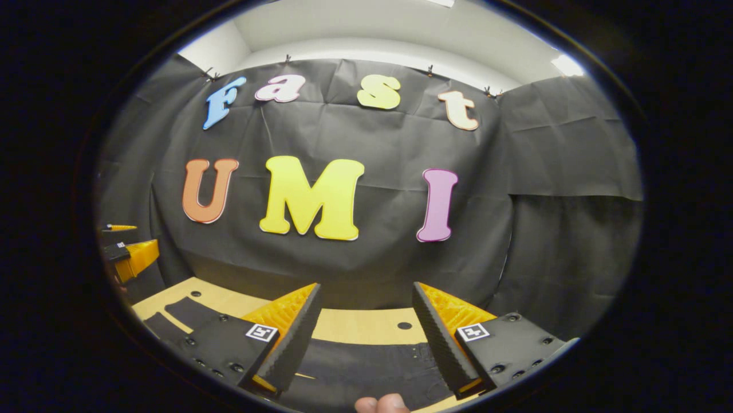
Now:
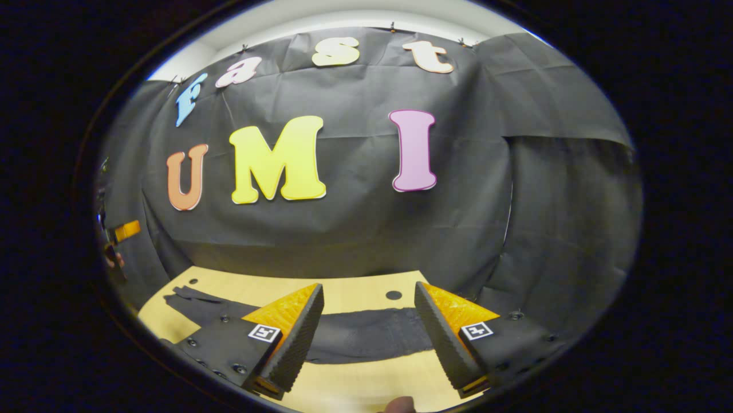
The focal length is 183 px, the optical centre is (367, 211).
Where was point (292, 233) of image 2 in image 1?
[317, 268]
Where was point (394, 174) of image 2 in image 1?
[419, 227]
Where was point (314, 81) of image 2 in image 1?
[357, 122]
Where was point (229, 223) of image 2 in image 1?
[249, 246]
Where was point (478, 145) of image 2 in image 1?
[487, 202]
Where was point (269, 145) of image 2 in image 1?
[309, 182]
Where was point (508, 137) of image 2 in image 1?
[513, 195]
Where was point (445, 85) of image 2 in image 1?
[470, 143]
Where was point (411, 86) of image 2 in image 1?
[441, 143]
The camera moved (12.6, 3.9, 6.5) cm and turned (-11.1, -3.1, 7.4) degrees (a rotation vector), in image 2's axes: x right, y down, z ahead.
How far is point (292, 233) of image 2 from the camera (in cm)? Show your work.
Match in image 1: (317, 268)
Lens distortion: too large to triangulate
Estimated depth ≈ 54.3 cm
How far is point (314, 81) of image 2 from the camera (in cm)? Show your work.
Match in image 1: (357, 122)
Lens distortion: too large to triangulate
Estimated depth ≈ 45.5 cm
